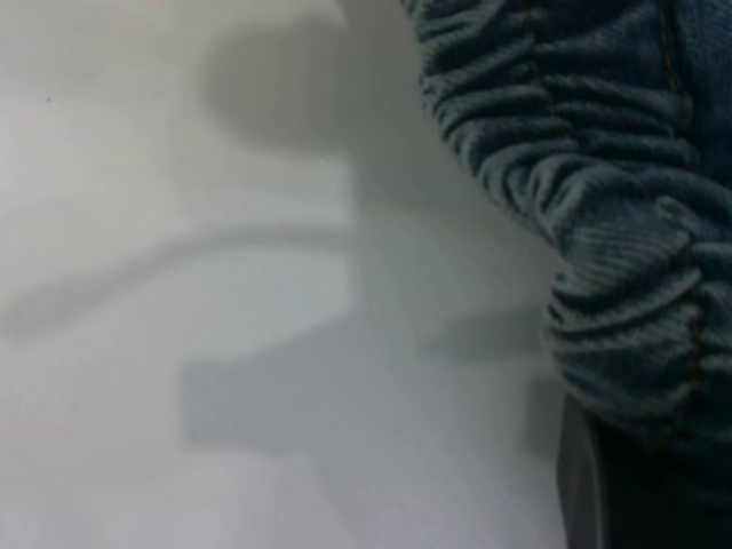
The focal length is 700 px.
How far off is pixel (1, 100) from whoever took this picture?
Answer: That's 24.2 centimetres.
